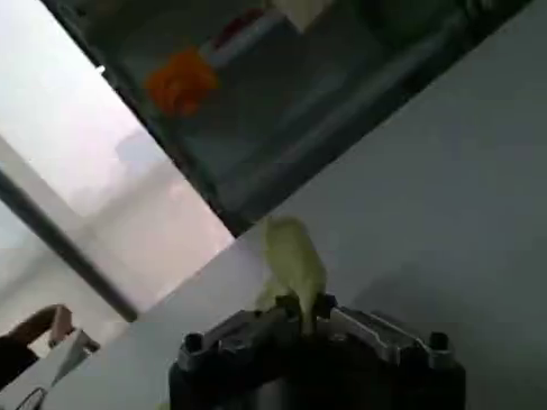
1. How much distance separates the camera from the surface at (188,39)?
1390 millimeters
2. What is the depth value of the surface at (262,284)?
432 millimeters
3. the depth at the surface at (364,33)?
1483 millimeters
4. checking depth order, the surface at (417,260) or the surface at (474,28) nearer the camera?
The surface at (417,260)
5. Camera-to-surface at (189,92) range?
1038 millimeters
6. Find the depth of the surface at (115,317).
1764 millimeters
